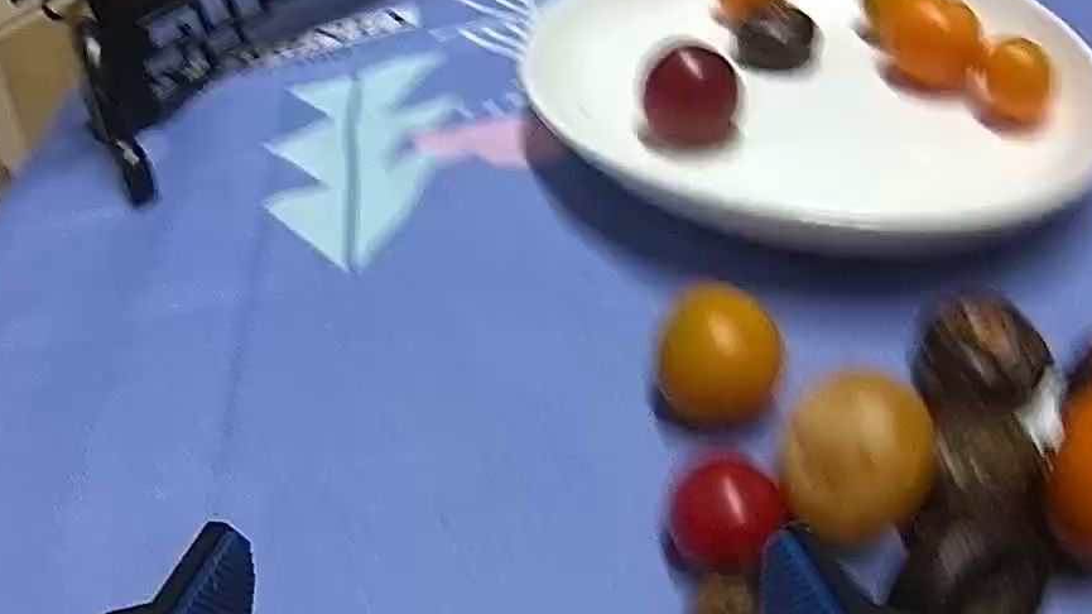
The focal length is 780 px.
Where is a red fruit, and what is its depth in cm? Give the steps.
Pixel: (730, 508)
Opposite edges: (688, 562), (756, 465)
Apparent size = √((756 - 688)² + (562 - 465)²) = 118 px
Actual size ≈ 2.8 cm
Depth = focal length · actual size / apparent size = 780 · 2.8 / 118 = 18.5 cm
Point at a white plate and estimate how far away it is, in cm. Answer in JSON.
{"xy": [835, 161], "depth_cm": 27.5}
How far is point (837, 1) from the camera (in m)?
0.357
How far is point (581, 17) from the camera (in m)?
0.347
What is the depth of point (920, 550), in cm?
14.3
